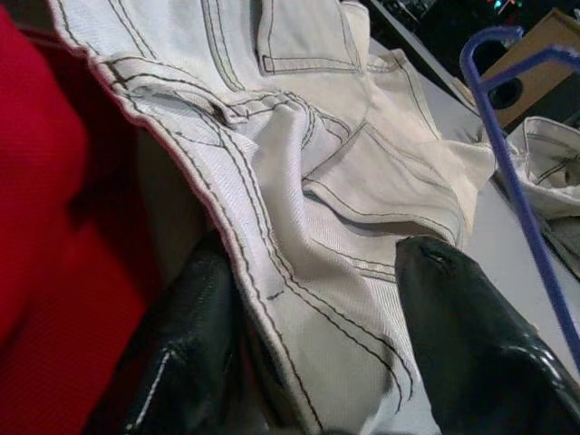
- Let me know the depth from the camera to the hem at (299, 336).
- About 8.1 cm from the camera.
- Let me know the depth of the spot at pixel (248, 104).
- About 13.6 cm from the camera.
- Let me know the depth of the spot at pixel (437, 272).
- About 7.8 cm from the camera.
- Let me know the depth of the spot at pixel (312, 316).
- About 8.8 cm from the camera.
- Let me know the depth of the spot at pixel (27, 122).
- About 6.8 cm from the camera.
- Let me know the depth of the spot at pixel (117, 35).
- About 9.7 cm from the camera.
